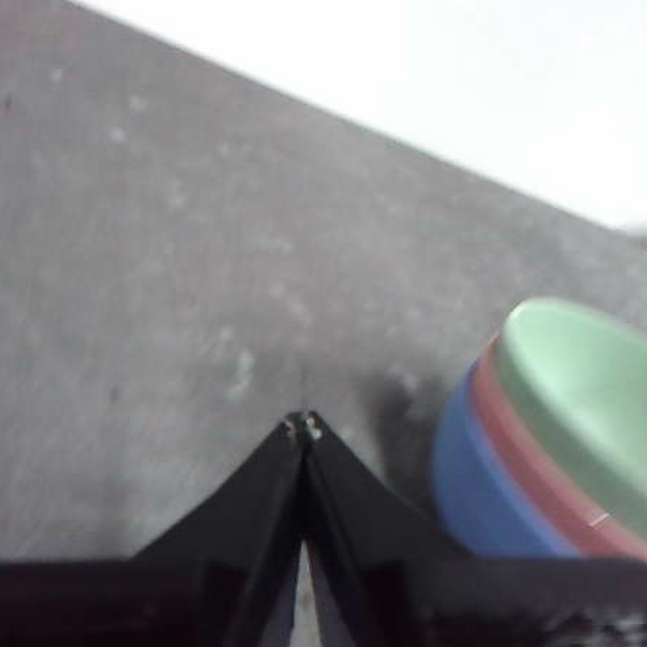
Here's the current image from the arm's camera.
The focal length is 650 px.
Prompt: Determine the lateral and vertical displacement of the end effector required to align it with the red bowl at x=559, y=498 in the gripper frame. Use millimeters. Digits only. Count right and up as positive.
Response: 98, -87

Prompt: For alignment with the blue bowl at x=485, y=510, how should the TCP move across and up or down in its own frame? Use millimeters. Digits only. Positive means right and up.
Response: 77, -109

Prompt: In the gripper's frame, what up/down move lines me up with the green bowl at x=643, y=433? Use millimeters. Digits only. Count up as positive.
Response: -123

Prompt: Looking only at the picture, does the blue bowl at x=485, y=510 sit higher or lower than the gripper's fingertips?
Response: Lower.

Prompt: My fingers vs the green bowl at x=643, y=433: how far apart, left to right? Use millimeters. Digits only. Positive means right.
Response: 187

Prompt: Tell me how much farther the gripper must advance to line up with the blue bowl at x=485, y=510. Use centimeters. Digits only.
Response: 11.5

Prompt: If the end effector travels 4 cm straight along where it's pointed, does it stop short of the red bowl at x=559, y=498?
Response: Yes.

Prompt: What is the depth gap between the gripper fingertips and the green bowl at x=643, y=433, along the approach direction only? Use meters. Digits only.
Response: 0.199

